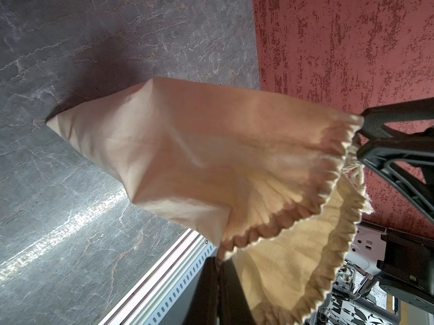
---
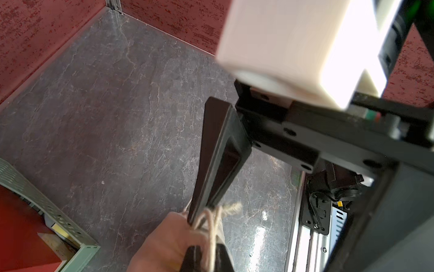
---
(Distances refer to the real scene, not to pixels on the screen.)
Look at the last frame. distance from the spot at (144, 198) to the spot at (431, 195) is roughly 437 millimetres
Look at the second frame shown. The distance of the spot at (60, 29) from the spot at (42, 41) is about 61 millimetres.
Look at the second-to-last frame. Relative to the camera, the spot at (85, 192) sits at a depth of 261 millimetres.
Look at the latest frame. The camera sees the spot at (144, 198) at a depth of 435 millimetres.
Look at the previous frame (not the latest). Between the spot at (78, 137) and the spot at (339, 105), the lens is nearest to the spot at (78, 137).
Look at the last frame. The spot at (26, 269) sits 207 millimetres from the camera.
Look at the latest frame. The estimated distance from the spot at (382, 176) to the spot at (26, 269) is 320 millimetres.
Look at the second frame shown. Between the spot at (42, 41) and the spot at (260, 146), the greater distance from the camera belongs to the spot at (42, 41).
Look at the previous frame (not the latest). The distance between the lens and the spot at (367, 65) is 455 millimetres.
